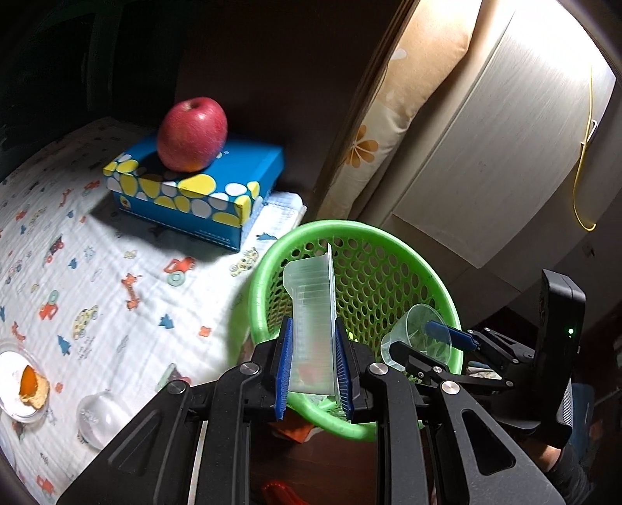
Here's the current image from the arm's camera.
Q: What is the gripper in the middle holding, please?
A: A translucent plastic container
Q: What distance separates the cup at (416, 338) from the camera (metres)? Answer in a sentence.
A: Measured from the camera, the cup at (416, 338) is 0.202 m away.
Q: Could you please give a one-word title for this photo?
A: Tidying
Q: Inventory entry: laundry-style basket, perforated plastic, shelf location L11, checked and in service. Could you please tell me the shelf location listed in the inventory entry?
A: Shelf location L11
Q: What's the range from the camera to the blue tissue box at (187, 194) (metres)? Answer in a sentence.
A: The camera is separated from the blue tissue box at (187, 194) by 0.225 m.
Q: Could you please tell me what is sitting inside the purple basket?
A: The basket is green; a clear cup is inside.
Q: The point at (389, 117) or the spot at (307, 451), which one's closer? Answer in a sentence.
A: Of the spot at (307, 451) and the point at (389, 117), the camera is closer to the point at (389, 117).
